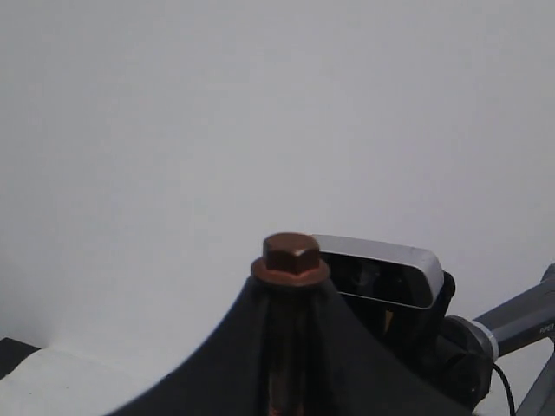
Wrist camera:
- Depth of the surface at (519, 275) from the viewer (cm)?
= 60
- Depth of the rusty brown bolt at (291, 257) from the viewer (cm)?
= 10
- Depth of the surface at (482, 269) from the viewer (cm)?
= 60
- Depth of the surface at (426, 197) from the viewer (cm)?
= 59
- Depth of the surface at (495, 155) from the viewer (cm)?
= 57
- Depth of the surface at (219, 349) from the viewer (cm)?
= 8
